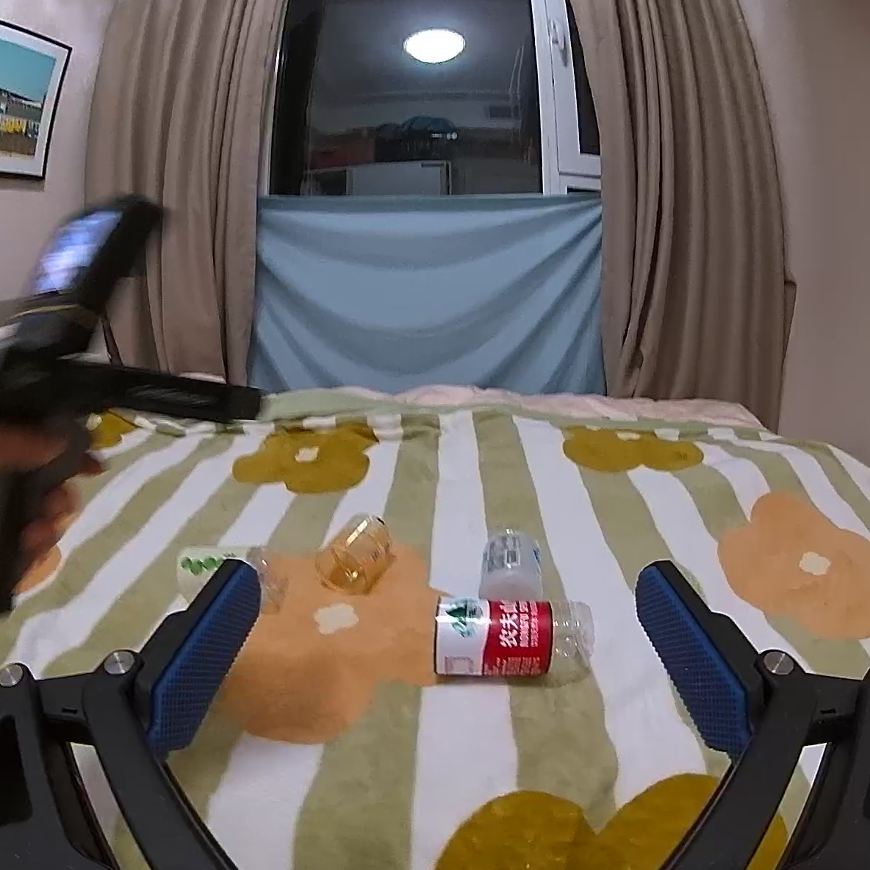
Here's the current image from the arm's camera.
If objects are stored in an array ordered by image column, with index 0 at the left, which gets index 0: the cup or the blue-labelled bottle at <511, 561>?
the cup

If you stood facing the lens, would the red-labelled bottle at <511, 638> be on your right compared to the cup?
no

